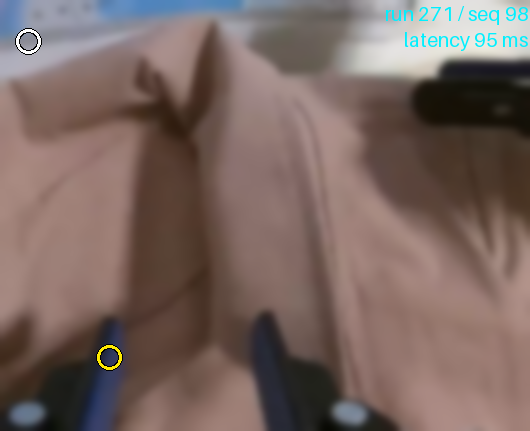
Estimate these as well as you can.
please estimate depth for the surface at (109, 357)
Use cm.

I'd estimate 9.9cm.

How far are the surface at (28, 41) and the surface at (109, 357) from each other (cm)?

Straight line: 15.7cm.

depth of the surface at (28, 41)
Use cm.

18.0cm, roughly.

